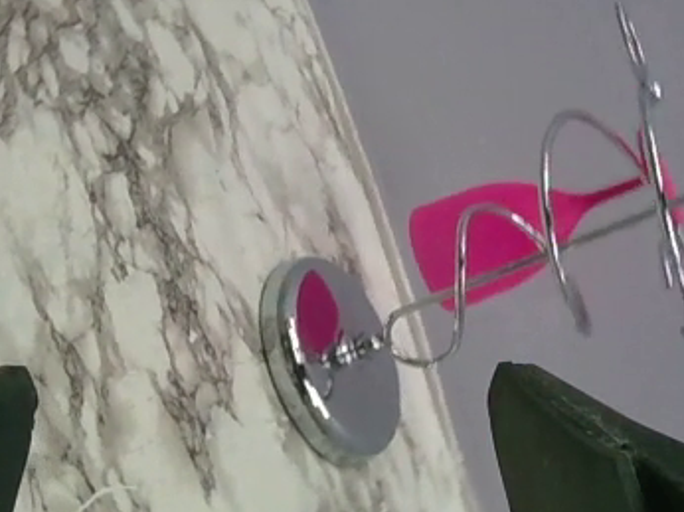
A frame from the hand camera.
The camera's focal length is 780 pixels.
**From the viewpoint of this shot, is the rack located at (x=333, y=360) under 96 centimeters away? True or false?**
True

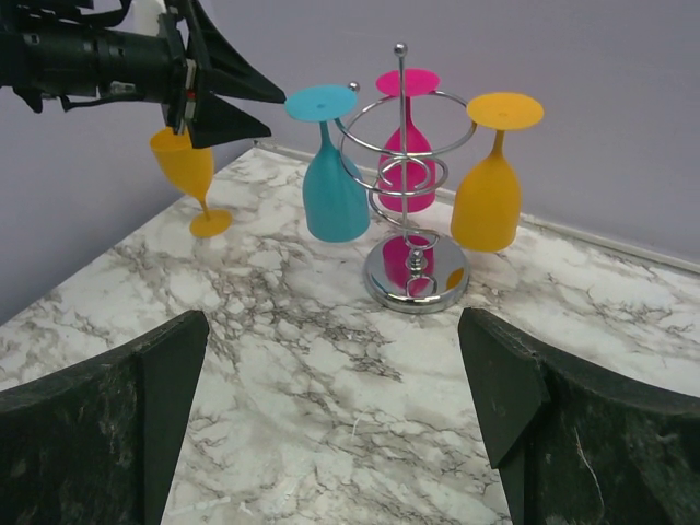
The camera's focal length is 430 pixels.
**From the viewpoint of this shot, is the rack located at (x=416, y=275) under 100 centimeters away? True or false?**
True

